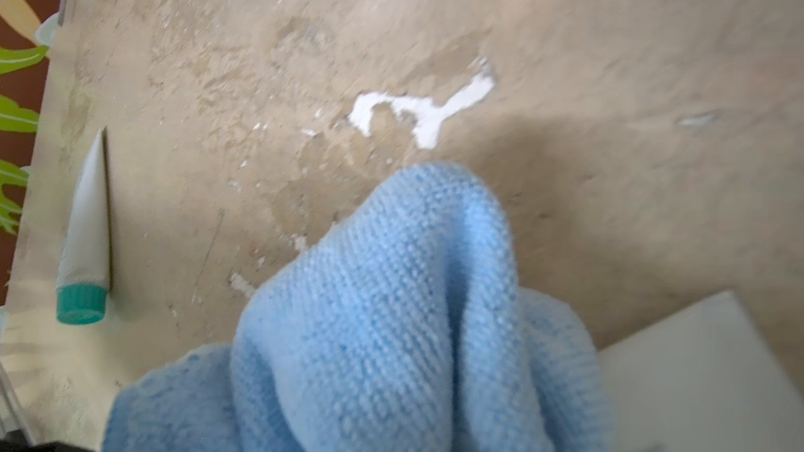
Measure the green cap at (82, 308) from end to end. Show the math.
True size ≈ 2.9 cm
Edge pixels: (82, 283), (82, 325)
Size in the image = 325 − 283 = 42 px
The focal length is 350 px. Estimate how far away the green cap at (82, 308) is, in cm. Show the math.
Distance from the camera = focal length × true size / size in the image = 350 × 2.9 / 42 = 24.2 cm
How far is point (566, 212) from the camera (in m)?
0.10
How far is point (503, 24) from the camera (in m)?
0.12
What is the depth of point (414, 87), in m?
0.14
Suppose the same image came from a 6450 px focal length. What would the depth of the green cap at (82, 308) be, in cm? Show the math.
Distance from the camera = focal length × true size / size in the image = 6450 × 2.9 / 42 = 445.4 cm
